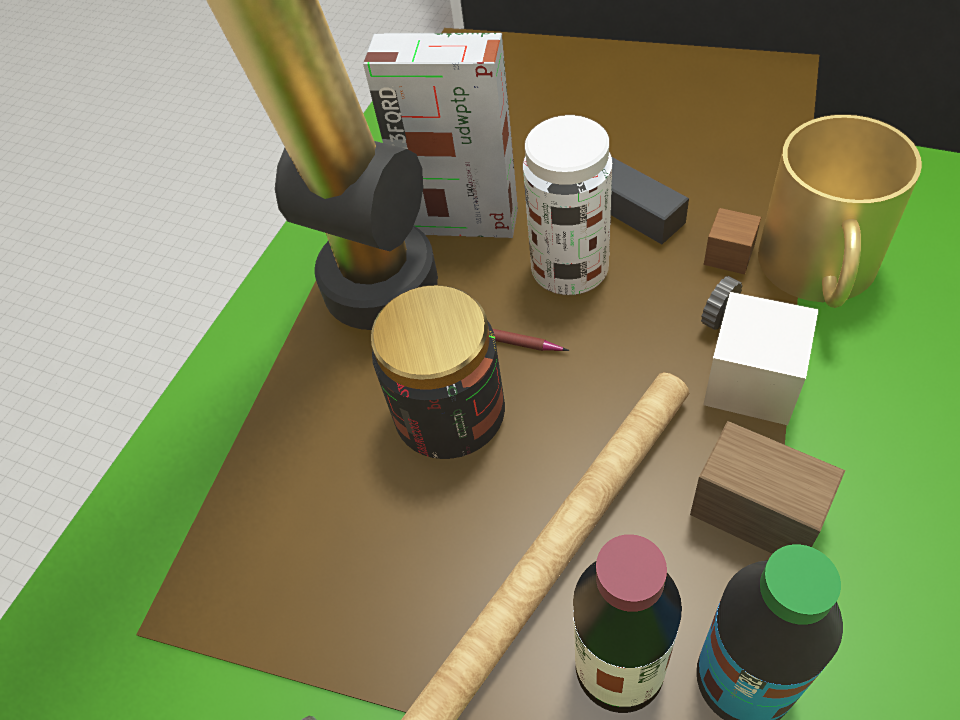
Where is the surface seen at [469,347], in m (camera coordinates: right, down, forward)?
(-0.006, -0.008, 0.499)

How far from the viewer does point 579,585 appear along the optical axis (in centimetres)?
39.5

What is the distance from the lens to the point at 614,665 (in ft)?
1.28

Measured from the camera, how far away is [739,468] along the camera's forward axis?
0.48 m

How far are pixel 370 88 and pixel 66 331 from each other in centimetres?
147.4

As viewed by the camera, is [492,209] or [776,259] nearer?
[776,259]

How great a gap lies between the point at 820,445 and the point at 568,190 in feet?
0.78

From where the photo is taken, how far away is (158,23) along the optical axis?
2.48 meters

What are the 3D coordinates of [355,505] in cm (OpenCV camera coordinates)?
(-8.4, 9.8, 55.7)

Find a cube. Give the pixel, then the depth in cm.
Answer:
(761, 358), 52.4 cm

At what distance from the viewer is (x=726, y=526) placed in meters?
0.51

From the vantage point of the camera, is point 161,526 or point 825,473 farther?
point 161,526

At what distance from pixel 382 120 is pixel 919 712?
50.4cm

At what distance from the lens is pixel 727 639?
0.38 m

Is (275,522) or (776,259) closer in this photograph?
(275,522)

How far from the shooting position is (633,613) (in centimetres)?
36.2

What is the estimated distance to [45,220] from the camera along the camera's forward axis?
79.44 inches

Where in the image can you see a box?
(449,126)

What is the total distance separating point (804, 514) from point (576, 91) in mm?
479
